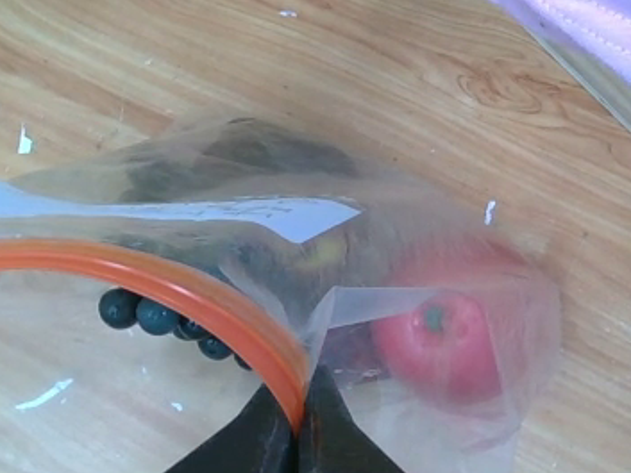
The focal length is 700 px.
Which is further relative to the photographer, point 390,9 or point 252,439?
point 390,9

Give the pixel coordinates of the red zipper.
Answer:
[52, 265]

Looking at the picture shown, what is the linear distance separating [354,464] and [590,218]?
307 millimetres

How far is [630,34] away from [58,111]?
1.021ft

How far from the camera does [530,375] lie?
347mm

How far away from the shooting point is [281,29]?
387 mm

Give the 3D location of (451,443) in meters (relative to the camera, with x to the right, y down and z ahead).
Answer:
(0.069, 0.106, 0.347)

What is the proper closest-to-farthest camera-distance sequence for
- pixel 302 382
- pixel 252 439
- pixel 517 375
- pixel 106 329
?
pixel 252 439 → pixel 302 382 → pixel 517 375 → pixel 106 329

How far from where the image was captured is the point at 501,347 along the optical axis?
345 millimetres

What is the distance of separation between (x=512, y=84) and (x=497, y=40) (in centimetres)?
2.6

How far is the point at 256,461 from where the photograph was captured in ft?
0.294

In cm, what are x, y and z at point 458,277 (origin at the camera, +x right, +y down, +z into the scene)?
(7.2, 2.1, 35.0)

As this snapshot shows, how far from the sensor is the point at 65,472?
14.13 inches

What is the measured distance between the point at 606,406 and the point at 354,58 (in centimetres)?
22.5

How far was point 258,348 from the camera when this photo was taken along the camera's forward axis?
121mm

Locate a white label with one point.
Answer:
(126, 209)

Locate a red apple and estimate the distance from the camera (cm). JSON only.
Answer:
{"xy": [429, 341], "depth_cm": 34.0}

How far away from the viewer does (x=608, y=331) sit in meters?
0.350

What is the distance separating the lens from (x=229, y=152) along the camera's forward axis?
37.0 cm

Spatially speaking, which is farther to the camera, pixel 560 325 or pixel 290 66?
pixel 290 66
